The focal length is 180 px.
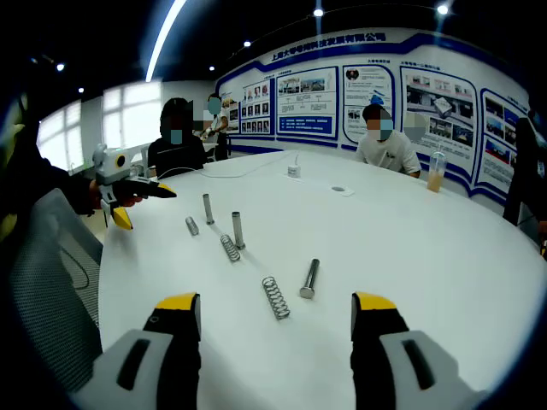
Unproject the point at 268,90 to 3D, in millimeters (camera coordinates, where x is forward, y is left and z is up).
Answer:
(2707, 140, 2169)

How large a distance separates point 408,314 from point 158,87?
5305mm

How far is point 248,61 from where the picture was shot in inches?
110.47

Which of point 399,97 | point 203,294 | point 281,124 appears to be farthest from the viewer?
point 281,124

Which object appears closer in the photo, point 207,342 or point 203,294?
point 207,342

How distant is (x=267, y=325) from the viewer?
15.0 centimetres

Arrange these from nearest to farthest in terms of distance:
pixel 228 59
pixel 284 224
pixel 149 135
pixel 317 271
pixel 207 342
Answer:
1. pixel 207 342
2. pixel 317 271
3. pixel 284 224
4. pixel 228 59
5. pixel 149 135

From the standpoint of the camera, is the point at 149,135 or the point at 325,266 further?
the point at 149,135

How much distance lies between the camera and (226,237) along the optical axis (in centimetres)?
26.8

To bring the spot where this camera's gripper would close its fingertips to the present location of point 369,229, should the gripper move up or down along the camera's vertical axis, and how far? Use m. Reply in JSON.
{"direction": "up", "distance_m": 0.027}

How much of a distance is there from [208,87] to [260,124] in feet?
8.186

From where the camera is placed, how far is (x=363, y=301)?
0.263 ft

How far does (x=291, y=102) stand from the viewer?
97.51 inches

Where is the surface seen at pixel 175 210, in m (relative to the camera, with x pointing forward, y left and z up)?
(0.379, 0.239, 0.001)

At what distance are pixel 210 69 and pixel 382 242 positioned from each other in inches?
189.66

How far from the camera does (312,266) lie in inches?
8.32

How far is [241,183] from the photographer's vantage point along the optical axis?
1.798 ft

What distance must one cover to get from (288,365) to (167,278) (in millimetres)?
180

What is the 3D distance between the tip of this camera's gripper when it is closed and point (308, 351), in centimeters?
6.8

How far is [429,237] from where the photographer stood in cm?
26.5

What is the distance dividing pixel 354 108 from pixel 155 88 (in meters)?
4.509

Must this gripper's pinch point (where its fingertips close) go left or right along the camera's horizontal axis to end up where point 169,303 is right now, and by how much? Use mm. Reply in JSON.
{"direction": "left", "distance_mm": 62}

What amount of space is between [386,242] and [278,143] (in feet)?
9.851

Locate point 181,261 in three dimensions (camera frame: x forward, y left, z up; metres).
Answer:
(0.228, 0.137, -0.074)

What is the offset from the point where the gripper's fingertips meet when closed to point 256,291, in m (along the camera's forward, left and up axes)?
(0.064, 0.027, -0.030)

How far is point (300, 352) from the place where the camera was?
0.400 feet

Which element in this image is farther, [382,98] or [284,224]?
[382,98]
